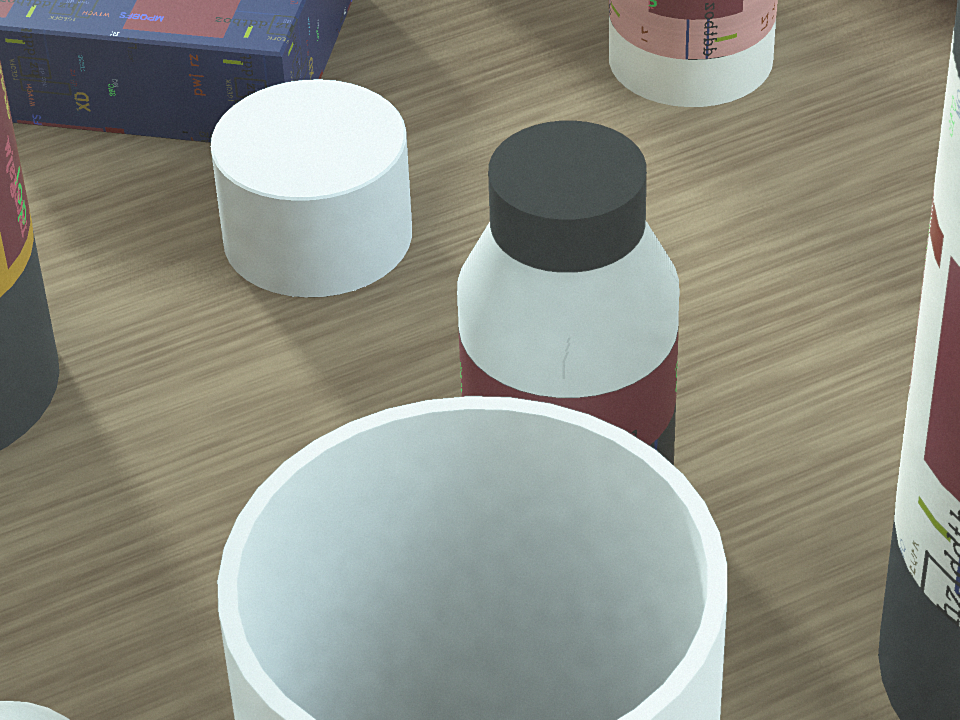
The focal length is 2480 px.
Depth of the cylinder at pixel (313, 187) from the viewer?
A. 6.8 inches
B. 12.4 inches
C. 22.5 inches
C
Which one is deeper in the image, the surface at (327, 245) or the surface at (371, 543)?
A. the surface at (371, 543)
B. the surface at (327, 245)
B
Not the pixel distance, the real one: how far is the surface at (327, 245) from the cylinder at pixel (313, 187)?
0.6 inches
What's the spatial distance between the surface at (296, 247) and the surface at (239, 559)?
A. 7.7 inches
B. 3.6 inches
A
